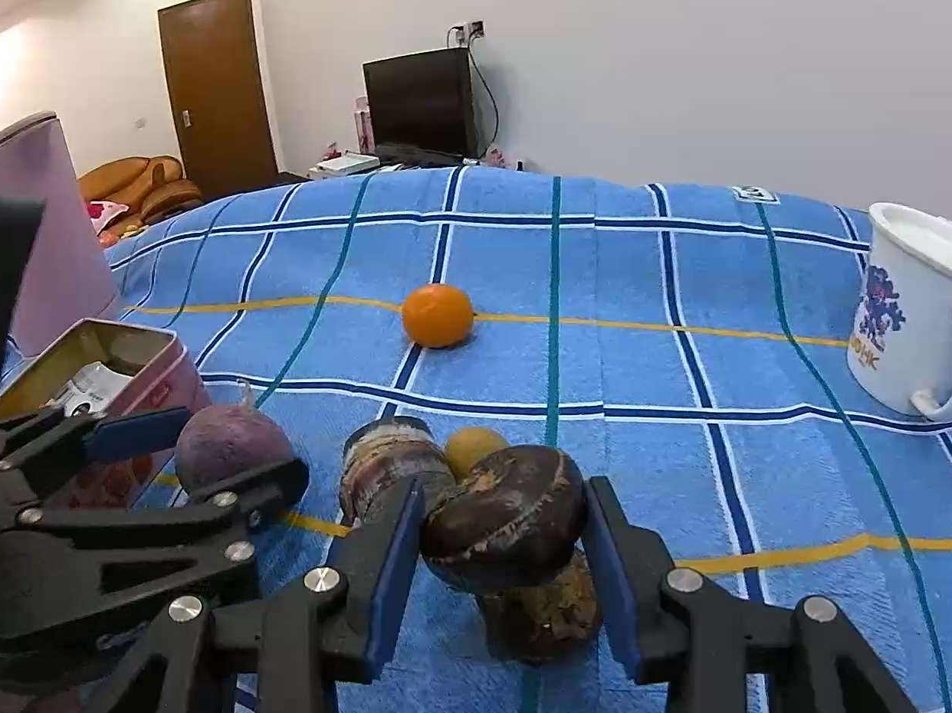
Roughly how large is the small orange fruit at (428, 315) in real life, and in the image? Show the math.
Physical size: about 4.0 cm
Edges: (402, 315), (473, 315)
Apparent size = 473 - 402 = 71 px
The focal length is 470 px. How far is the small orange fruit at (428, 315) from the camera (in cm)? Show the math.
Distance from the camera = focal length * physical size / apparent size = 470 * 4.0 / 71 = 26.5 cm
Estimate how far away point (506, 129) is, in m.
1.62
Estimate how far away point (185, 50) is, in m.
2.68
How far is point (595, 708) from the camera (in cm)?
11.2
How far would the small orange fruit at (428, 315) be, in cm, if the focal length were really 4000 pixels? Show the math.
Distance from the camera = focal length * physical size / apparent size = 4000 * 4.0 / 71 = 225.4 cm
